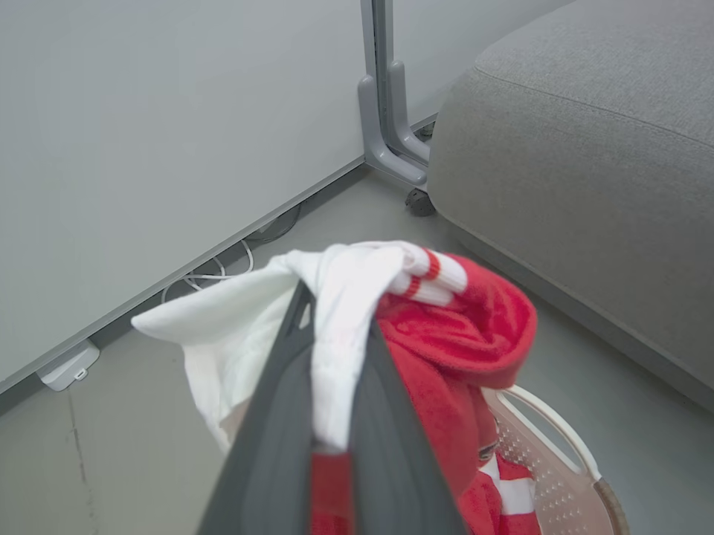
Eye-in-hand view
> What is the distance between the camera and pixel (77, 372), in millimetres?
Roughly 612 millimetres.
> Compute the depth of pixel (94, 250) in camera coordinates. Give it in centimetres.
Its depth is about 53 centimetres.
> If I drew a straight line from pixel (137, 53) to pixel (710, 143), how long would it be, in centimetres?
It comes to 61 centimetres.
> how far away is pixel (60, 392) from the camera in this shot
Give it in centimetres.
It's roughly 60 centimetres from the lens.
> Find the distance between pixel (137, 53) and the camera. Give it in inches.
17 inches or so.
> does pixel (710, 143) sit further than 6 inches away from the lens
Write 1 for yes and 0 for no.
1
